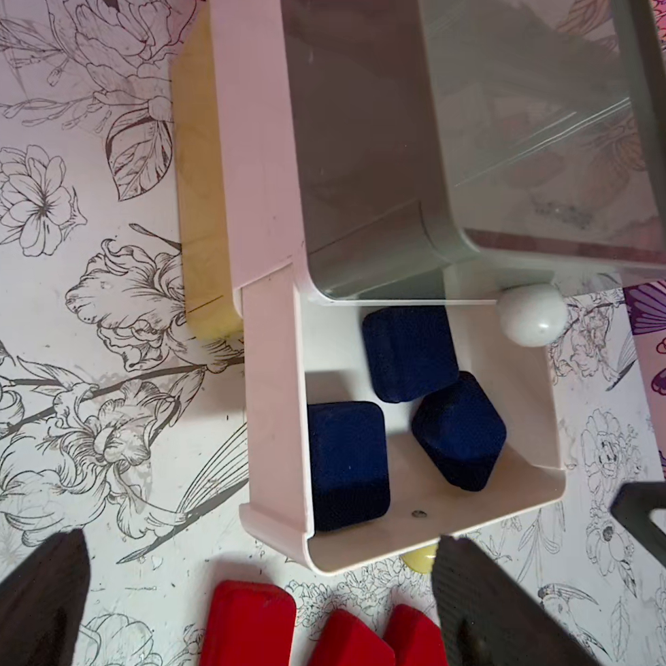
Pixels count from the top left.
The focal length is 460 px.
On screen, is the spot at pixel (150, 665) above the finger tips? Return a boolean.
false
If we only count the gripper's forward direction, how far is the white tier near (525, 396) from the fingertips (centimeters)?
~17.3 cm
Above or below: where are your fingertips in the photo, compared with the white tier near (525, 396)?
below
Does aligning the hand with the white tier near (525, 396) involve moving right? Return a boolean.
true
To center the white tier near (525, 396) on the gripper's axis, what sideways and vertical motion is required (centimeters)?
right by 16.7 cm, down by 9.5 cm
